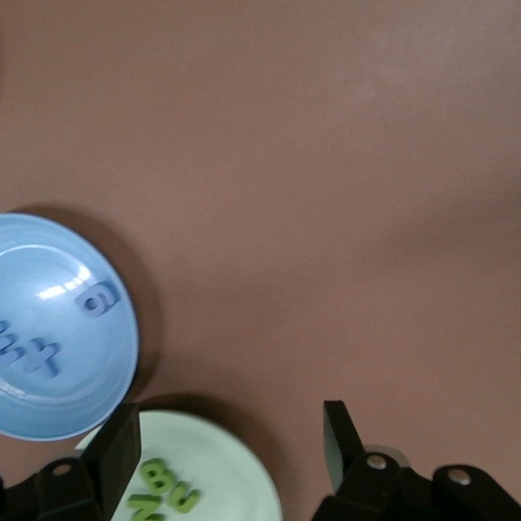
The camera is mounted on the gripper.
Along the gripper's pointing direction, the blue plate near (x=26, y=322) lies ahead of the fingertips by 20 centimetres.
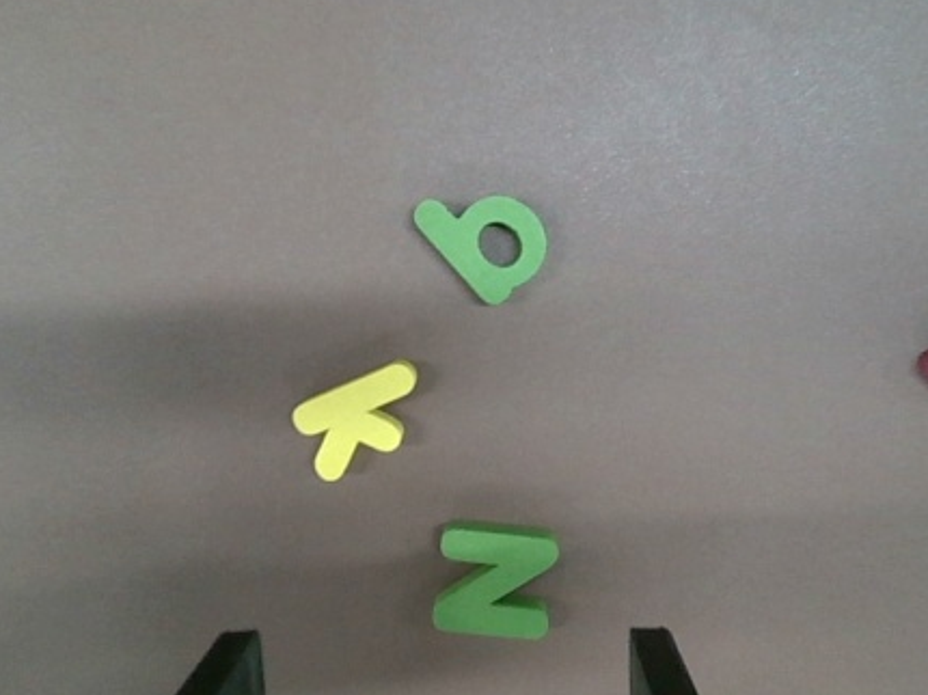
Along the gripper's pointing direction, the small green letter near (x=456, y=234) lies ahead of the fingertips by 6 centimetres.
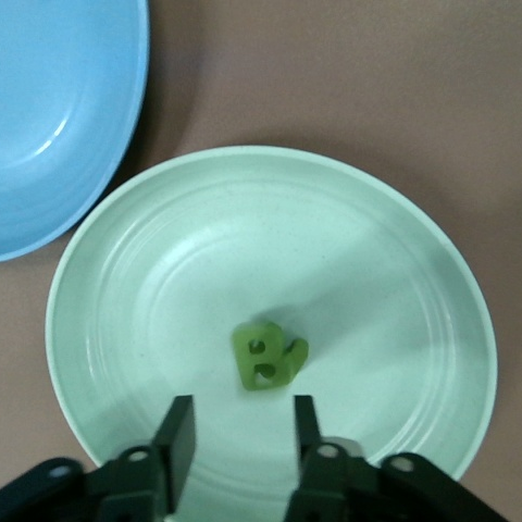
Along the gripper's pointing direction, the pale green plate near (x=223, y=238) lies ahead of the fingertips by 4 centimetres.
